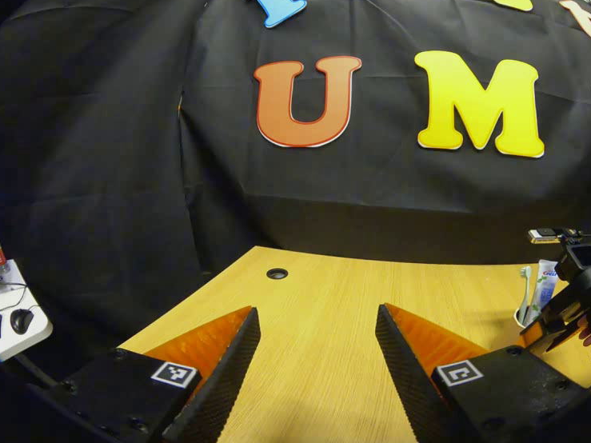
[request] From where this photo was taken, how far away is the table at (325, 304)?
(1) 457 mm
(2) 317 mm
[reply] 1
[request] Which is nearest the camera out of pixel (181, 129) and pixel (461, 39)?
(1) pixel (181, 129)
(2) pixel (461, 39)
[reply] 2
[request] What's the range from the camera to pixel (329, 75)?
(1) 120 mm
(2) 254 mm
(3) 1149 mm
(4) 541 mm
[reply] 4
[request] Checking: how far is pixel (137, 102) from my camera right now?
(1) 516 mm
(2) 1791 mm
(3) 3337 mm
(4) 961 mm
[reply] 1
[request] What's the camera's distance to pixel (497, 231)?
(1) 973 mm
(2) 494 mm
[reply] 2
